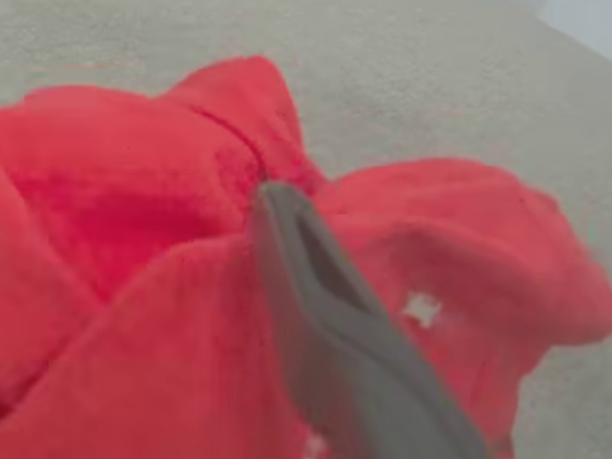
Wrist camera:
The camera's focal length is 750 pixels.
<question>Am I right that the point at [163, 56] is closer to the camera than the point at [583, 9], or not?</question>
<answer>yes</answer>
<question>Am I right that the point at [545, 239] is closer to the camera than the point at [113, 53], or not?</question>
<answer>yes</answer>
<question>Am I right that the point at [59, 31] is closer to the camera than the point at [492, 132], or not?</question>
<answer>yes</answer>
<question>Quick one: depth of the point at [214, 40]?</question>
<answer>The point at [214, 40] is at a depth of 13.6 inches.</answer>
<question>Estimate how far the point at [583, 9] lies from the point at [59, 31] in the physical scene.</question>
<answer>The real-world distance between the point at [59, 31] and the point at [583, 9] is approximately 30.9 inches.</answer>
